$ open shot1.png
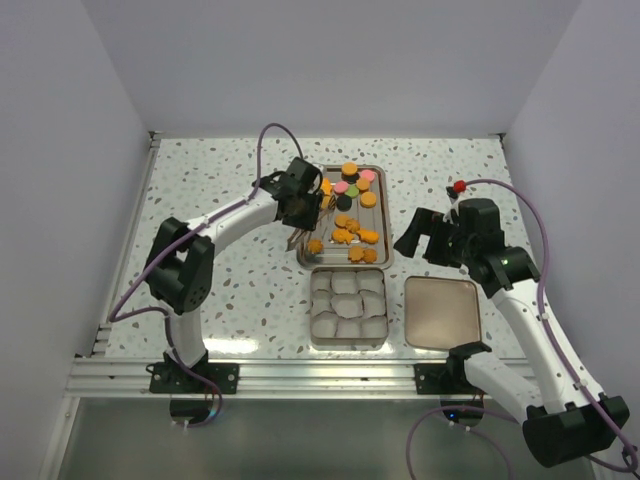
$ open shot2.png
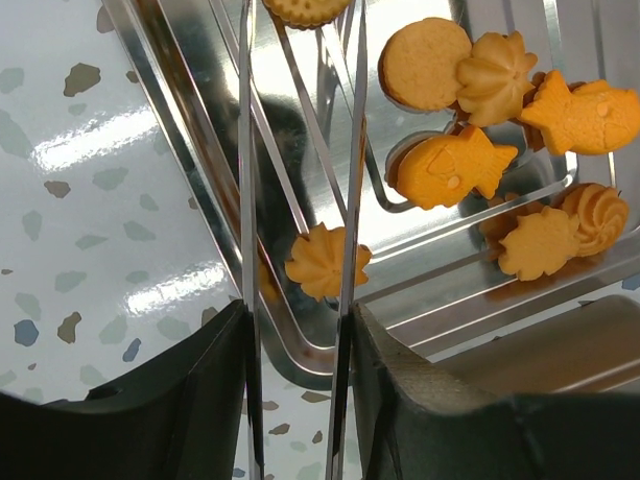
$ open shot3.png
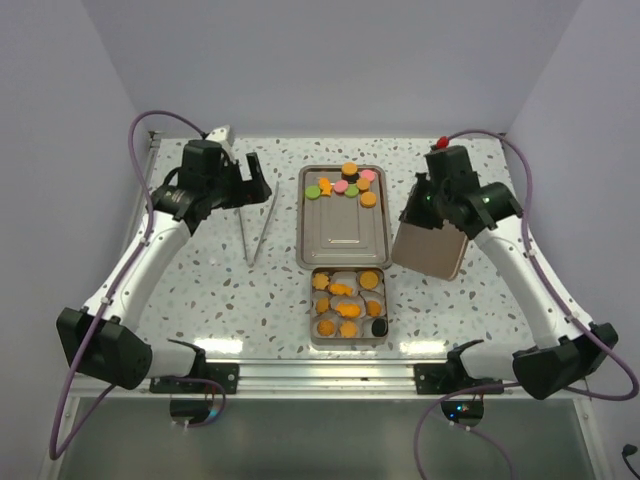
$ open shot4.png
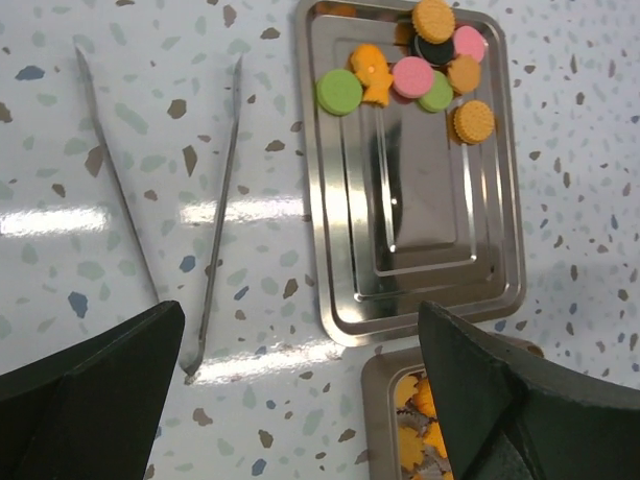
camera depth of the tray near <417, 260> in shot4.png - 434mm.
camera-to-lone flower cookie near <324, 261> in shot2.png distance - 207mm.
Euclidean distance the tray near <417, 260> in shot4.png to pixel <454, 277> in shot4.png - 51mm.
